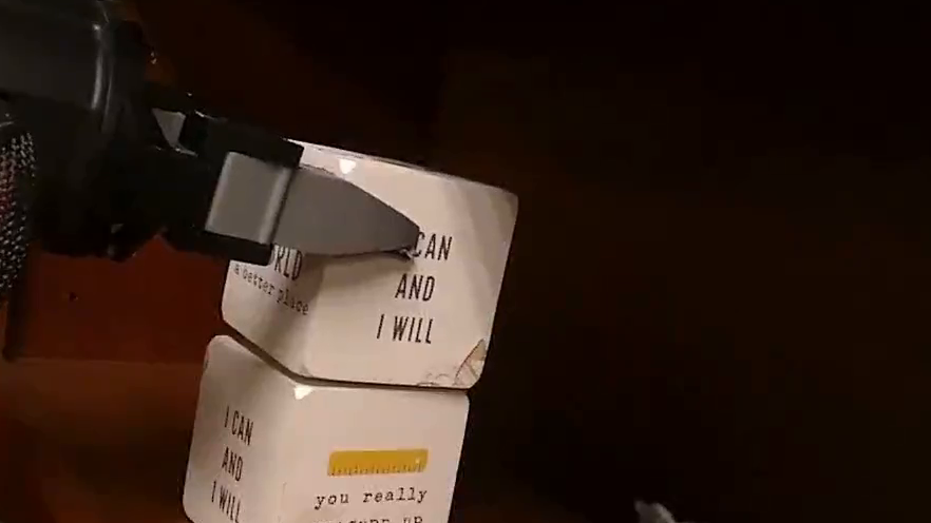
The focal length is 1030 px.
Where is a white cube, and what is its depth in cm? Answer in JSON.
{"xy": [315, 482], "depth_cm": 35.5}
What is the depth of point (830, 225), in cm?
43.4
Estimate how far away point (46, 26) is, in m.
0.296
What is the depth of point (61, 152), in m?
0.290
